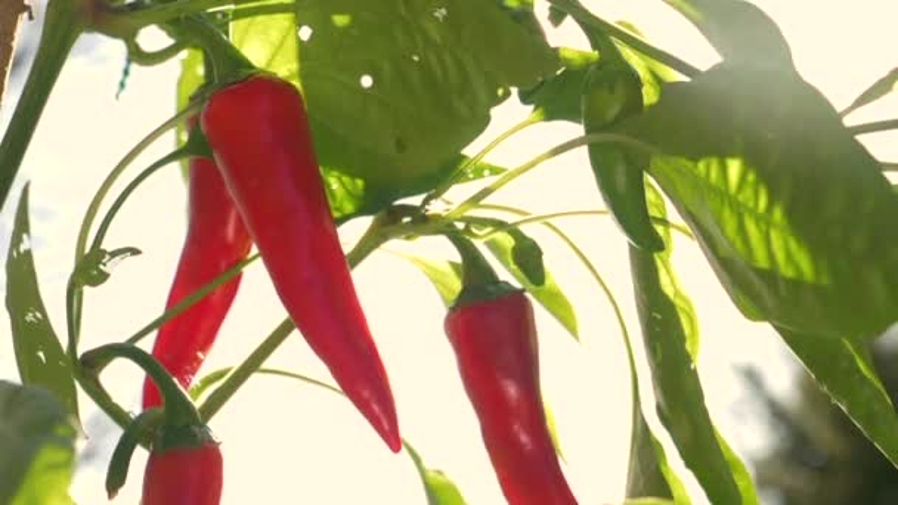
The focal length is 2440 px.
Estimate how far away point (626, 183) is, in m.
0.554
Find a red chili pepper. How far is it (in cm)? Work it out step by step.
Position in the image: (299, 232)
Opposite edges: (234, 84), (396, 451)
Size in the image = sqrt((396 - 234)**2 + (451 - 84)**2) = 401 px
Real size ~ 9.5 cm
Depth = focal length * real size / size in the image = 2440 * 9.5 / 401 = 57.8 cm
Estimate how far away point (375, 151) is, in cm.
57.8
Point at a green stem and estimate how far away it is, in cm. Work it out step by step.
Position in the image: (89, 220)
Opposite edges: (71, 356), (186, 108)
Size in the image = sqrt((186 - 71)**2 + (356 - 108)**2) = 273 px
Real size ~ 6.4 cm
Depth = focal length * real size / size in the image = 2440 * 6.4 / 273 = 57.2 cm
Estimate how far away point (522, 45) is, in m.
0.551
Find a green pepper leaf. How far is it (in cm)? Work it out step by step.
Position in the image: (536, 291)
Opposite edges: (491, 236), (579, 337)
Size in the image = sqrt((579 - 491)**2 + (337 - 236)**2) = 134 px
Real size ~ 3.9 cm
Depth = focal length * real size / size in the image = 2440 * 3.9 / 134 = 71.0 cm
